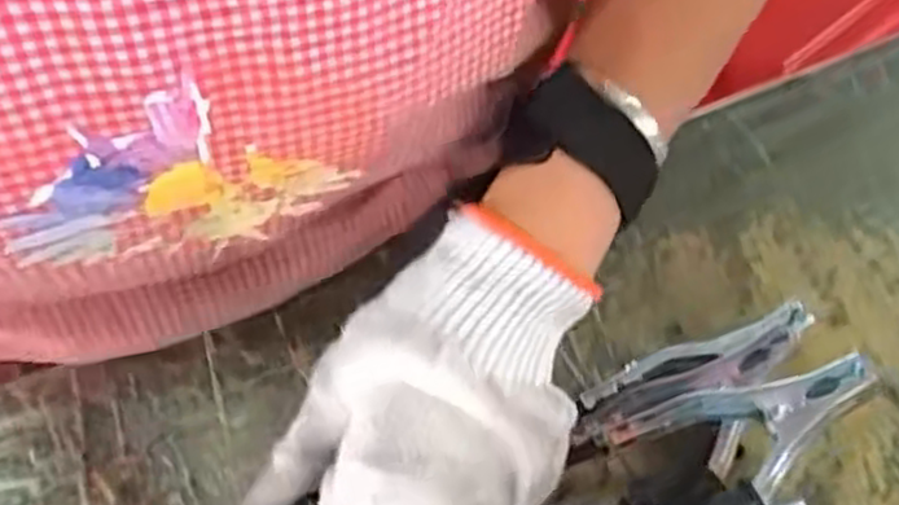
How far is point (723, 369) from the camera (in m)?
0.46
